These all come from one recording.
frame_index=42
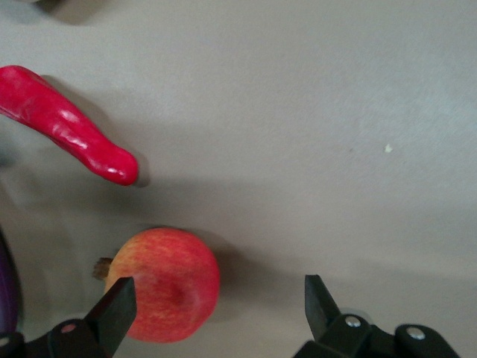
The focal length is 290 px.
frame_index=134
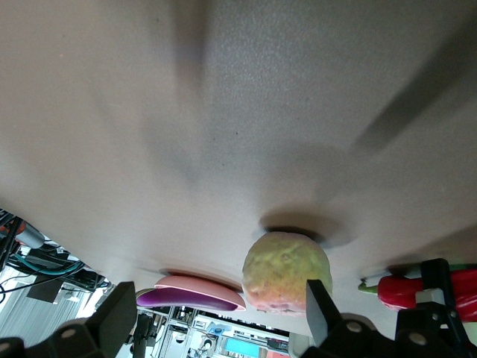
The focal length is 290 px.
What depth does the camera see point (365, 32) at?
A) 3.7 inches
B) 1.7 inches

A

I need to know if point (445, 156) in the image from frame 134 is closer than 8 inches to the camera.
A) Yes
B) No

A

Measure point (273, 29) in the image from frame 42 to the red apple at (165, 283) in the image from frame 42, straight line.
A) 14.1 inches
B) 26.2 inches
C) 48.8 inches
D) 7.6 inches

D

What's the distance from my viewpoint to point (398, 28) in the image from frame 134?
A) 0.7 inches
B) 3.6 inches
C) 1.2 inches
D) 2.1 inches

B

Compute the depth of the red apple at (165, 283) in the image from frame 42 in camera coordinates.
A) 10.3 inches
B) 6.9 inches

B

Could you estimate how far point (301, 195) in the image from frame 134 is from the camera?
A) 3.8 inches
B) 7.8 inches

B

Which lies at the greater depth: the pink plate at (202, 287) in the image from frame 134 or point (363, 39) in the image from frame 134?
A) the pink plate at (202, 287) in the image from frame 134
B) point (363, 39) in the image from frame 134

A

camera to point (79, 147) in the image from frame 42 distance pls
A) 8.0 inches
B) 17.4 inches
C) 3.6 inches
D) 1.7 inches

A

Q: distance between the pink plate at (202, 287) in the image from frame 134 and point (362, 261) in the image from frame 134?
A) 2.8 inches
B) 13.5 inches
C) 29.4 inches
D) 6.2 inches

B

